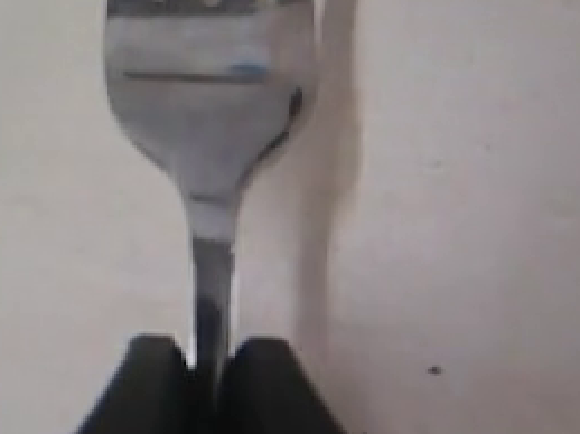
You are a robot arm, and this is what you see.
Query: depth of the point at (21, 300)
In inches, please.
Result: about 6 in
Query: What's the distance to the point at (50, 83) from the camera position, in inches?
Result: about 7 in
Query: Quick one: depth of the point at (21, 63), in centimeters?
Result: about 17 cm
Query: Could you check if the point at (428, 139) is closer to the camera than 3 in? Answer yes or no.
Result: no
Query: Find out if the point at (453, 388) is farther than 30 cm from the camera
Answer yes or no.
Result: no
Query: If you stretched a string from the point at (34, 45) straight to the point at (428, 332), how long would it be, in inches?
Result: about 3 in
